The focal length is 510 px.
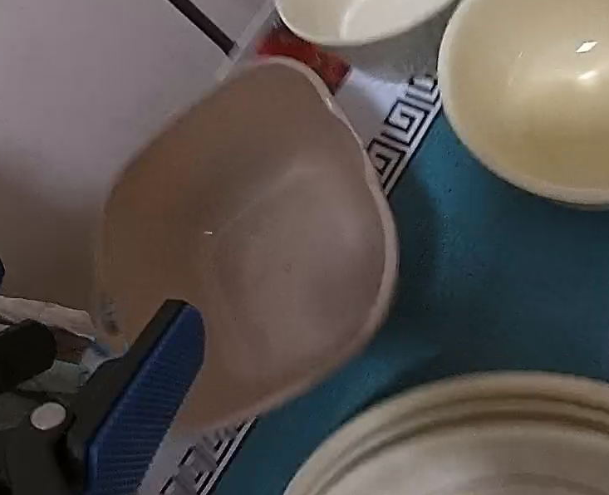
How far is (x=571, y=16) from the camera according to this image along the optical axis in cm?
16.5

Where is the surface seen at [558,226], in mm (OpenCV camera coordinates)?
(89, -6, 164)

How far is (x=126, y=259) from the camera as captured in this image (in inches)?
9.20

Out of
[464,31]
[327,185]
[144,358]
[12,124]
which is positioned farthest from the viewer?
[12,124]

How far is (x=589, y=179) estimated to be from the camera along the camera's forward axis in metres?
0.158

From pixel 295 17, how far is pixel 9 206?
0.527 metres

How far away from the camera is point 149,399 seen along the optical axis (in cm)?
8.8

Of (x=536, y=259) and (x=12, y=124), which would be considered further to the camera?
(x=12, y=124)

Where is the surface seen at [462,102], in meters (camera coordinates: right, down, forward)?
(0.050, -0.046, 0.153)

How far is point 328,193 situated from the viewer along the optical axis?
215mm

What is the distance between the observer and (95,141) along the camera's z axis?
2.007 feet

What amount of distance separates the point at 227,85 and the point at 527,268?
0.479 feet

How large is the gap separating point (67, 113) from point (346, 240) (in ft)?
1.631

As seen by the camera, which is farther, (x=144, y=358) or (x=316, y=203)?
(x=316, y=203)

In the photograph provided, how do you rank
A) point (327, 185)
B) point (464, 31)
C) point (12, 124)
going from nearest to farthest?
1. point (464, 31)
2. point (327, 185)
3. point (12, 124)

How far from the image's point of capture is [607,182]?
6.03 inches

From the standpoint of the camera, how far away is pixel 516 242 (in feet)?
0.561

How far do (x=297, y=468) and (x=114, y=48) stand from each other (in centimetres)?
53.6

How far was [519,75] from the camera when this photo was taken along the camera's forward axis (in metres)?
0.177

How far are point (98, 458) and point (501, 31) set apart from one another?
182 mm

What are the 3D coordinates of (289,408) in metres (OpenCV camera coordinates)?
(-0.008, 0.065, 0.199)

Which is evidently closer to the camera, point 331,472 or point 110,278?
point 331,472
